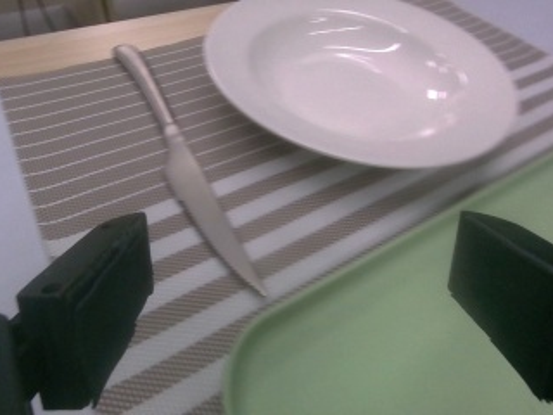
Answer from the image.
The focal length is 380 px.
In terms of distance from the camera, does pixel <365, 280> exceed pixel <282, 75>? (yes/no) no
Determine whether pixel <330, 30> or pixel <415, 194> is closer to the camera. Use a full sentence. Measured from the camera, the closer of pixel <330, 30> and pixel <415, 194> is pixel <415, 194>.
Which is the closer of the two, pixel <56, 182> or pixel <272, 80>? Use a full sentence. In this photo, of pixel <56, 182> and pixel <272, 80>, the one closer to the camera is pixel <56, 182>.
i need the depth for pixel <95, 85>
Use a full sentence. Pixel <95, 85> lies at roughly 25.9 cm from the camera.
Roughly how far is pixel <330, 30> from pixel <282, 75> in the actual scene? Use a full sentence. The 3D distance between pixel <330, 30> and pixel <282, 75> comes to 7.0 cm.
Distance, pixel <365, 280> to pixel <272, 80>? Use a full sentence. Between pixel <365, 280> and pixel <272, 80>, the distance is 16.0 cm.
